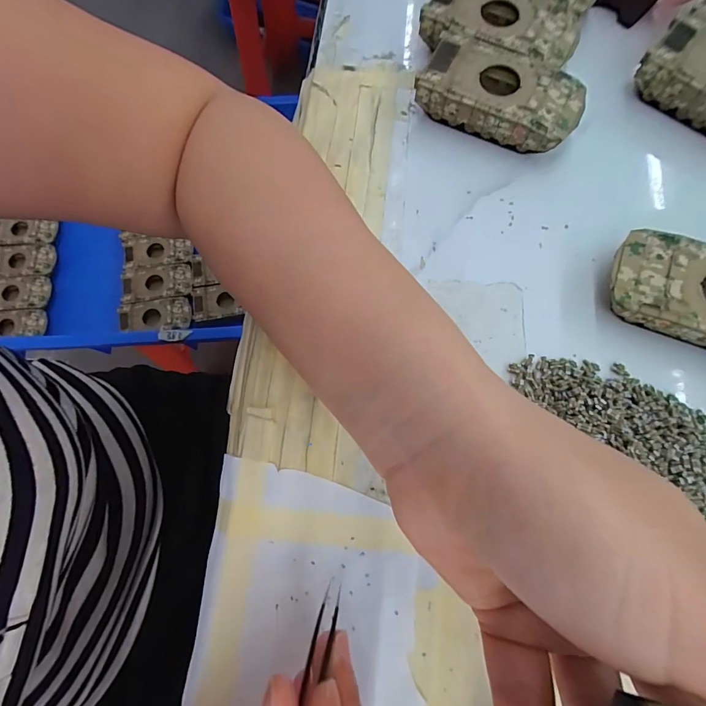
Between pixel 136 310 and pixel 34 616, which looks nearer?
pixel 34 616

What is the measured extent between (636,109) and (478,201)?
0.437ft

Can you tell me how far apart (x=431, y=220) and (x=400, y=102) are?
92 millimetres

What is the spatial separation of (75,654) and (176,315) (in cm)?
37.7

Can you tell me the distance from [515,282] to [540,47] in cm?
15.1

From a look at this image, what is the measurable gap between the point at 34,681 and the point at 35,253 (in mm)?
552

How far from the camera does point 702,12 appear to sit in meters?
0.229

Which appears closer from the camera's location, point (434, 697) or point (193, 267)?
point (434, 697)

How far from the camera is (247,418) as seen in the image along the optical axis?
0.195 m

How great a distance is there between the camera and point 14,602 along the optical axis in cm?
15.6

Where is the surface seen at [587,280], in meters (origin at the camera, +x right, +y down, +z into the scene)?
(0.137, -0.042, 0.214)

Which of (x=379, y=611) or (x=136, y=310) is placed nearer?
(x=379, y=611)

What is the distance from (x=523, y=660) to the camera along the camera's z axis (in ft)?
0.353

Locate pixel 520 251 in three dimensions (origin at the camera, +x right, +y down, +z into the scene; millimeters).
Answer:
(101, -61, 221)

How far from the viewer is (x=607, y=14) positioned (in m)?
0.257

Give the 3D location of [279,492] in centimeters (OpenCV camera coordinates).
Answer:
(-3.7, 7.0, 18.5)

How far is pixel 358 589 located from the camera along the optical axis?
17.7cm

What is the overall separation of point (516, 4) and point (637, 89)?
97 mm

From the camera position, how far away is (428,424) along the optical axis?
0.099m

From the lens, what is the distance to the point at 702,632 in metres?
0.066

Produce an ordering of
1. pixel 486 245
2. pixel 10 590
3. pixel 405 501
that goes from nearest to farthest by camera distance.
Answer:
1. pixel 405 501
2. pixel 10 590
3. pixel 486 245

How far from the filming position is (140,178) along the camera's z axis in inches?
7.06

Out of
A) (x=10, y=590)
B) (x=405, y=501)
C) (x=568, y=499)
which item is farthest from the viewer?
(x=10, y=590)
